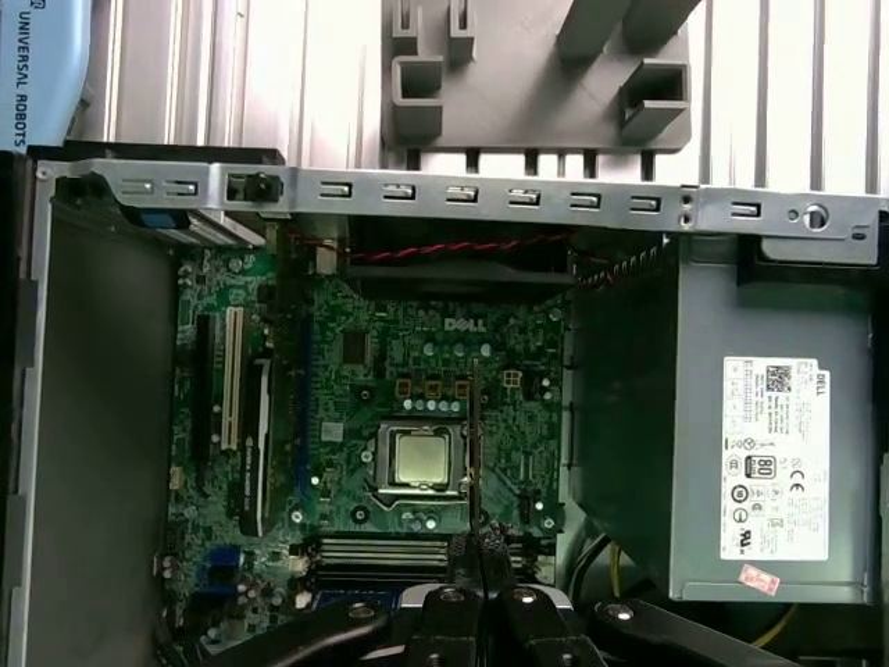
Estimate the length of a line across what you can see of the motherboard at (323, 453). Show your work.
Real size ≈ 24.2 cm
Edge pixels: (172, 443), (558, 469)
Size in the image = √((558 - 172)² + (469 - 443)²) = 387 px
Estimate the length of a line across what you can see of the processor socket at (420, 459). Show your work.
Real size ≈ 4.8 cm
Edge pixels: (420, 420), (420, 496)
Size in the image = 496 - 420 = 76 px
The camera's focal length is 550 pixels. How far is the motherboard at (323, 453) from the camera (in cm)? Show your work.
Depth = focal length × real size / size in the image = 550 × 24.2 / 387 = 34.4 cm
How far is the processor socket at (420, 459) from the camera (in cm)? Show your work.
Depth = focal length × real size / size in the image = 550 × 4.8 / 76 = 34.7 cm
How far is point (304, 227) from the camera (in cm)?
22.5
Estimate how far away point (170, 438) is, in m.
0.340
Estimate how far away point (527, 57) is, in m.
0.364
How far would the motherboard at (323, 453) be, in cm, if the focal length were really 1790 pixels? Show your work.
Depth = focal length × real size / size in the image = 1790 × 24.2 / 387 = 111.9 cm
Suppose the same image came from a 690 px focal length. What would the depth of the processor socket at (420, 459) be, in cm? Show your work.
Depth = focal length × real size / size in the image = 690 × 4.8 / 76 = 43.6 cm
